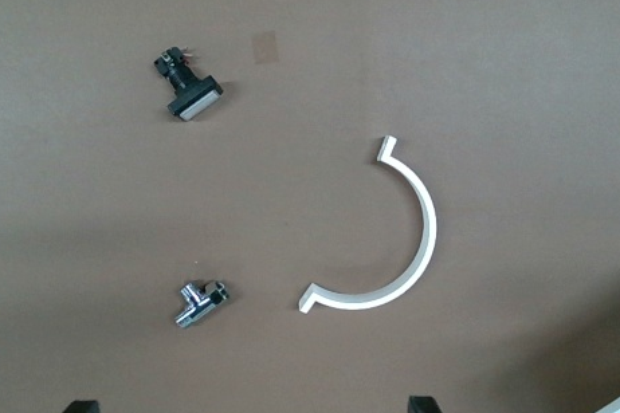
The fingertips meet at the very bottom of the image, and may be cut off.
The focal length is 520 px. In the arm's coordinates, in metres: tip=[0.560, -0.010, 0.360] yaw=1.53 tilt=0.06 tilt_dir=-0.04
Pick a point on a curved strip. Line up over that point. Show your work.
Curved strip: at (314, 295)
Where the gripper would land: (280, 220)
Offset right in the image ≈ 0.033 m
Offset up in the image ≈ -0.076 m
Image right, in the arm's axes = (cos(yaw), sin(yaw)) = (cos(1.53), sin(1.53)) = (0.041, 0.999)
Image up, in the arm's axes = (-sin(yaw), cos(yaw)) = (-0.999, 0.041)
Move = offset right × image right + offset up × image up = 0.033 × (0.041, 0.999) + (-0.076) × (-0.999, 0.041) = (0.077, 0.030) m
New position = tip + move = (0.560, -0.010) + (0.077, 0.030) = (0.637, 0.020) m
Length of the move = √(0.077² + 0.030²) = 0.083 m
Lined up before moving (within 0.02 m)? 0.083 ≥ 0.02, so no
